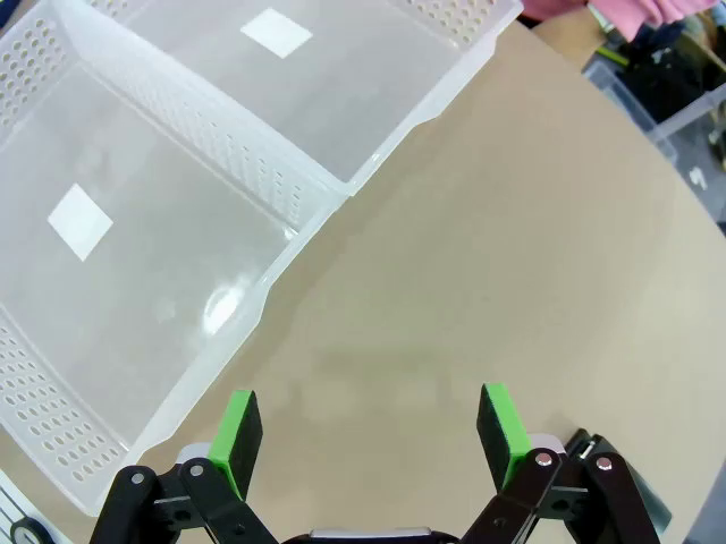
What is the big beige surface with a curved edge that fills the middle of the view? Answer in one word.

Table

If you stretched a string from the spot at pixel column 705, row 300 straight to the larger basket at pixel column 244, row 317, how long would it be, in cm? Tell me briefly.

Around 43 centimeters.

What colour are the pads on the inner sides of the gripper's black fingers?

The pads are bright green.

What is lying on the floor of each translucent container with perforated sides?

A small white square is on the floor of each container.

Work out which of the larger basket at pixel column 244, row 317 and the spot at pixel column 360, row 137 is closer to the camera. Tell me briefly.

Pretty sure it's the larger basket at pixel column 244, row 317.

